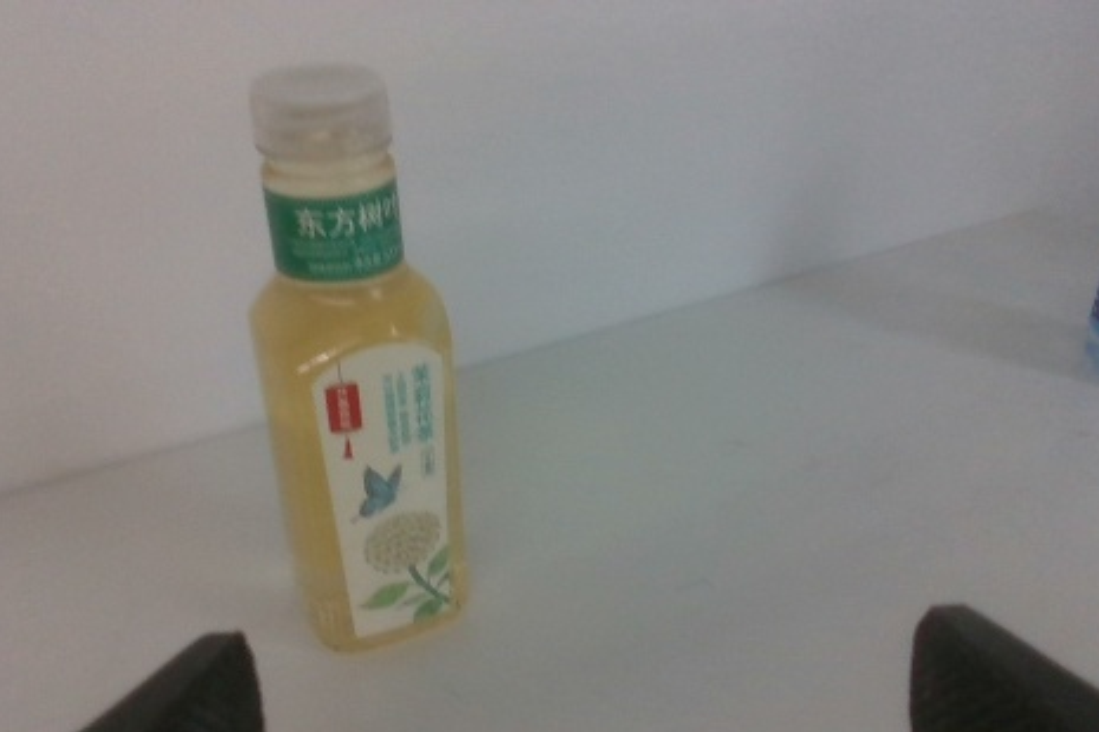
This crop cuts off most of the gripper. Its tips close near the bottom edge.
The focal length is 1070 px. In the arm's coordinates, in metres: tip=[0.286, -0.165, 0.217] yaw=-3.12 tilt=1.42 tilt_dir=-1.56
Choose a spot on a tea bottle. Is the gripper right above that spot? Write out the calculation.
Tea bottle: at (365, 381)
Spot straight below the gripper: below the picture
Offset right in the picture ~ -0.062 m
Offset up in the picture ~ 0.214 m
Picture right, in the arm's axes = (cos(yaw), sin(yaw)) = (cos(-3.12), sin(-3.12)) = (-1.000, -0.022)
Picture up, in the arm's axes = (-sin(yaw), cos(yaw)) = (0.022, -1.000)
Move = offset right * picture right + offset up * picture up = -0.062 * (-1.000, -0.022) + 0.214 * (0.022, -1.000) = (0.067, -0.213) m
New position = tip + move = (0.286, -0.165) + (0.067, -0.213) = (0.353, -0.378) m
Length of the move = sqrt(0.067**2 + (-0.213)**2) = 0.223 m
Lined up (within 0.02 m)? 0.223 >= 0.02, so no
